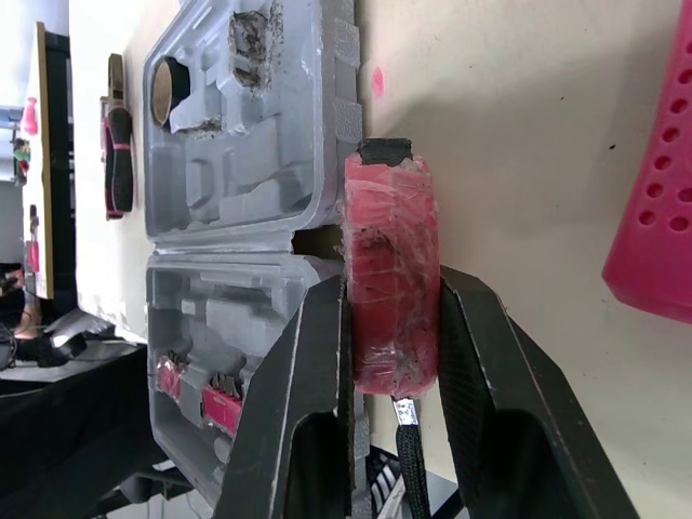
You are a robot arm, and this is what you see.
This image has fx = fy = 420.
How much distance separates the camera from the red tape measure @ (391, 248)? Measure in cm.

7.8 cm

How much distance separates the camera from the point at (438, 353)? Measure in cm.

8.1 cm

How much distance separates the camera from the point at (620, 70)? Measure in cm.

8.2 cm

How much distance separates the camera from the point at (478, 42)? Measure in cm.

10.7 cm

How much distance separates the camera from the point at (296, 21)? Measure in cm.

16.1 cm

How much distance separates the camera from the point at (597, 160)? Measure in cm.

8.6 cm

